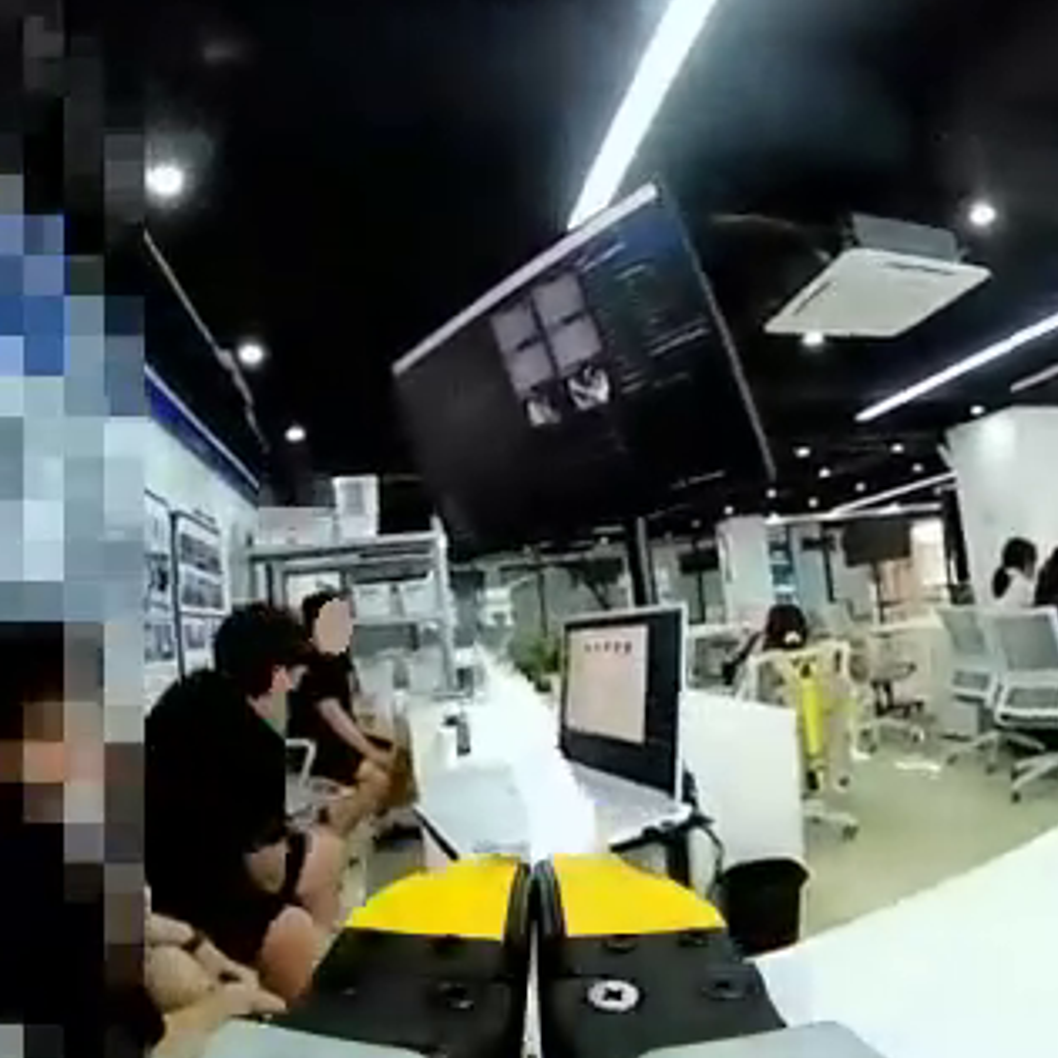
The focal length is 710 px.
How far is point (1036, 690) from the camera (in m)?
2.54
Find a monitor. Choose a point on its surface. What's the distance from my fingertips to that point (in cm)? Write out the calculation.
Where the fingertips would meet: pixel (588, 827), depth ≈ 12.8 cm
Monitor: pixel (582, 398), depth ≈ 86.5 cm
Ahead = object depth − fingertip depth = 86.5 − 12.8 = 73.7 cm
Right of the fingertips ≈ 5.4 cm
Down from the fingertips ≈ -23.0 cm
Distance = √(ahead² + right² + down²) = √(73.7² + 5.4² + (-23.0)²) = 77.4 cm
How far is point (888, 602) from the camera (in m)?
4.96
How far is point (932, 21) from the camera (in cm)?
159.5
